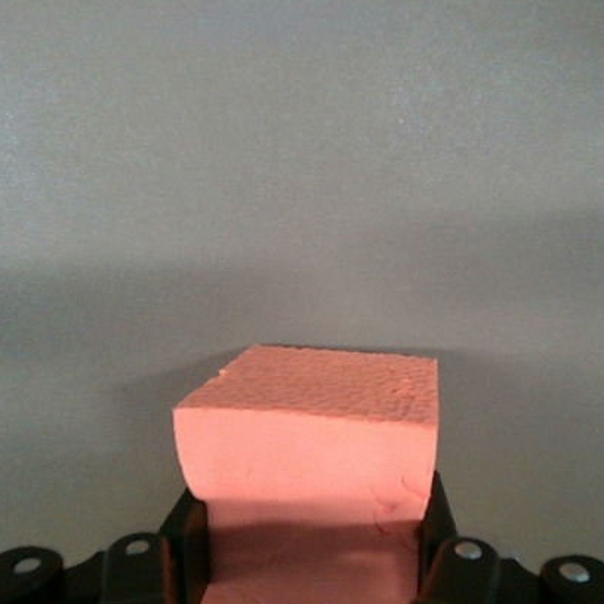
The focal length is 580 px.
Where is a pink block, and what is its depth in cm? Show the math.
Location: (308, 444)
Endpoints: (199, 497), (428, 497)
Apparent size = 428 - 199 = 229 px
Actual size ≈ 5.4 cm
Distance = focal length × actual size / apparent size = 580 × 5.4 / 229 = 13.7 cm
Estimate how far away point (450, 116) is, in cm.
18.0
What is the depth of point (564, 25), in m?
0.178
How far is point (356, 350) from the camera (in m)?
0.191
